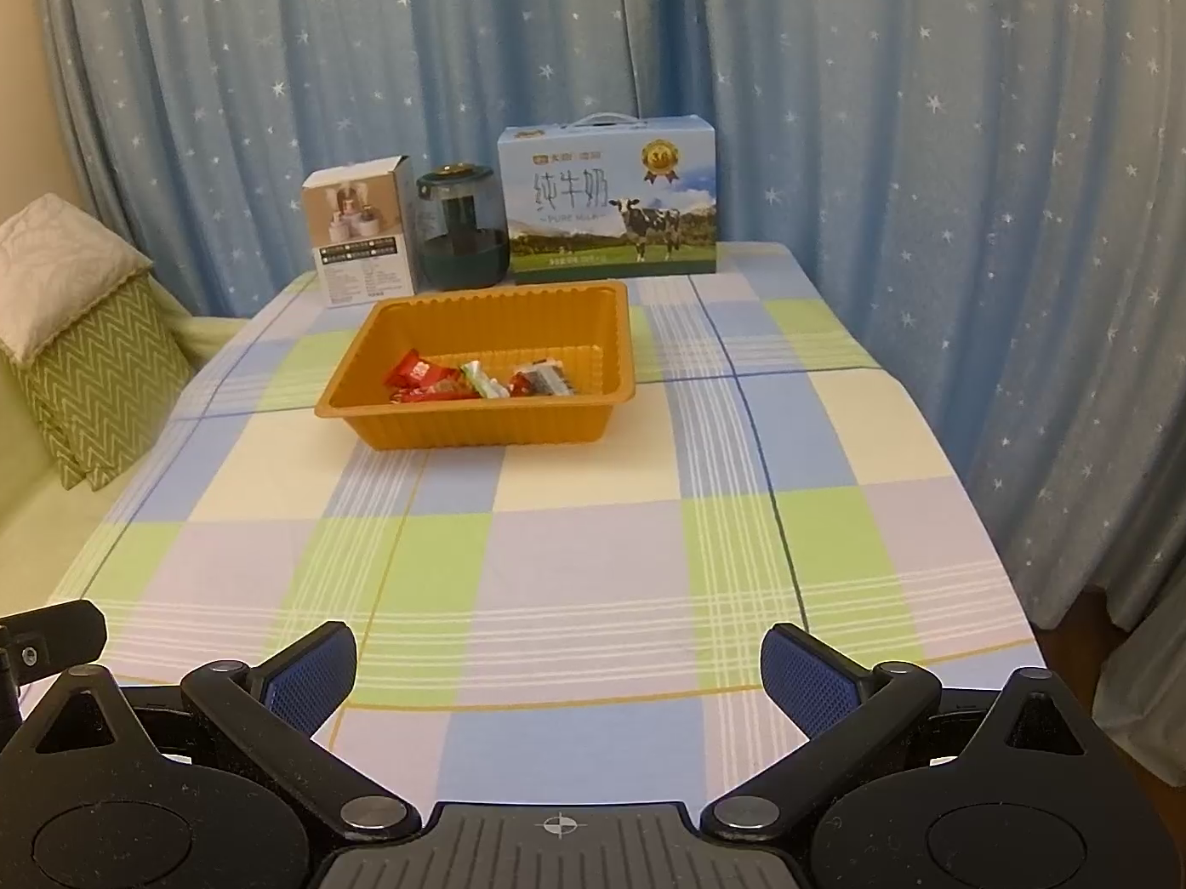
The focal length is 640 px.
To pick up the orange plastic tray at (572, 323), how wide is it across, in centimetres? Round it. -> 28 centimetres
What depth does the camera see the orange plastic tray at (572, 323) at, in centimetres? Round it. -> 67 centimetres
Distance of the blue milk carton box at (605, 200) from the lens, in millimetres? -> 773 millimetres
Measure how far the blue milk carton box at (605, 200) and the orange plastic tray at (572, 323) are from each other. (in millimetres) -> 226 millimetres
